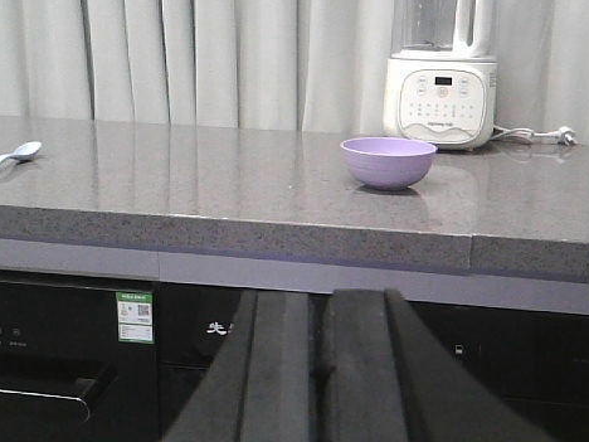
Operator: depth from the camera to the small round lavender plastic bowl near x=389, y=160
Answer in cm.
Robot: about 80.4 cm
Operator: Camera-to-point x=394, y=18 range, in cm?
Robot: about 120.3 cm
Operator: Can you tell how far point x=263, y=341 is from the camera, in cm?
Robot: about 9.8 cm
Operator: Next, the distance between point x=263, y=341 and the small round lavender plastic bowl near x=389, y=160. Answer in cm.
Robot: about 72.4 cm
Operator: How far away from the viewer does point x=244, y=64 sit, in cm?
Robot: about 133.1 cm
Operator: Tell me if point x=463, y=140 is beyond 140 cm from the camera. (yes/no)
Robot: no
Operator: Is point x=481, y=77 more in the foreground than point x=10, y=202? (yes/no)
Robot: no
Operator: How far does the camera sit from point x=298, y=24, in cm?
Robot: about 128.6 cm
